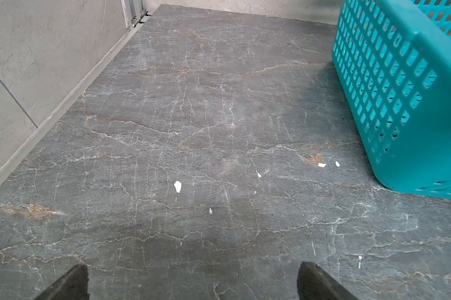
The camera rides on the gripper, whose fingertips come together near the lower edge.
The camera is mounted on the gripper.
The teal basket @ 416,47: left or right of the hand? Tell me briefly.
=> My answer: right.
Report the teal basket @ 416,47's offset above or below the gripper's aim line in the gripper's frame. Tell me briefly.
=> A correction of 8.7 cm up.
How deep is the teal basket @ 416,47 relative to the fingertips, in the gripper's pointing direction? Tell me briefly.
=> 6.4 cm.
